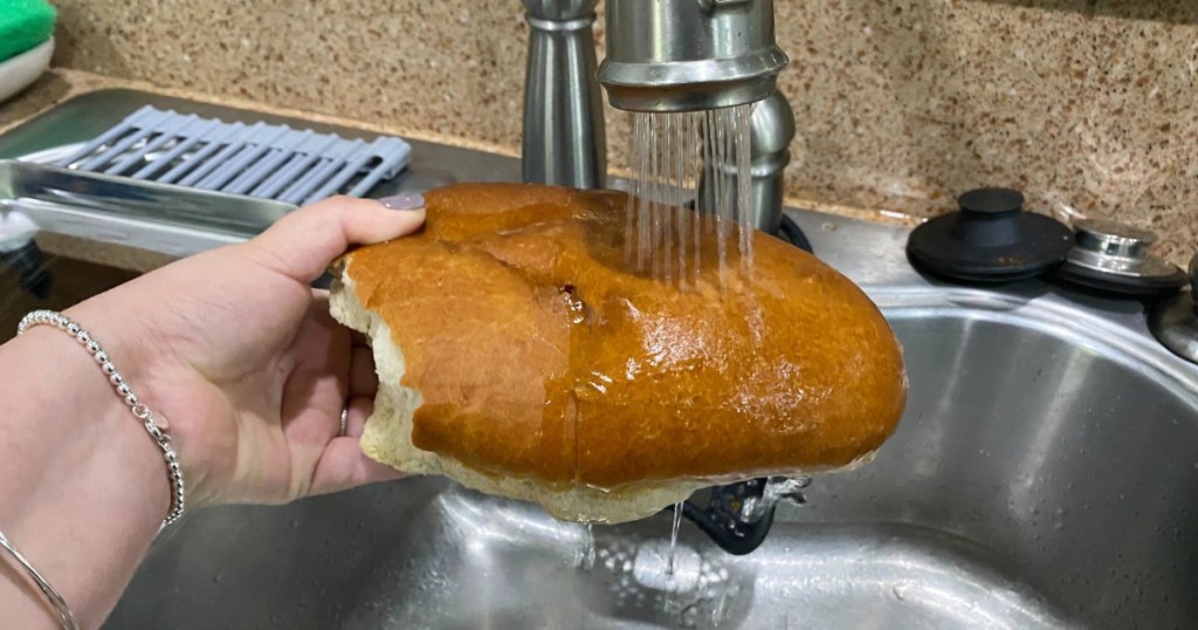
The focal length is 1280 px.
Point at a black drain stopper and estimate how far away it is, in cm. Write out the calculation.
Location: (990, 240)
Edges: (907, 244), (1072, 237)
Span in pixels = sqrt((1072 - 907)^2 + (244 - 237)^2) = 165 px
Physical span: about 8.3 cm
Depth = focal length * physical span / span in pixels = 1280 * 8.3 / 165 = 64.4 cm
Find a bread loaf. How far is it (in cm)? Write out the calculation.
Location: (610, 356)
Edges: (337, 319), (902, 390)
Span in pixels = sqrt((902 - 337)^2 + (390 - 319)^2) = 569 px
Physical span: about 21.9 cm
Depth = focal length * physical span / span in pixels = 1280 * 21.9 / 569 = 49.3 cm
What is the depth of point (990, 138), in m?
0.668
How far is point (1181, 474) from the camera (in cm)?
60.3
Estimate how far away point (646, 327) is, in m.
0.487
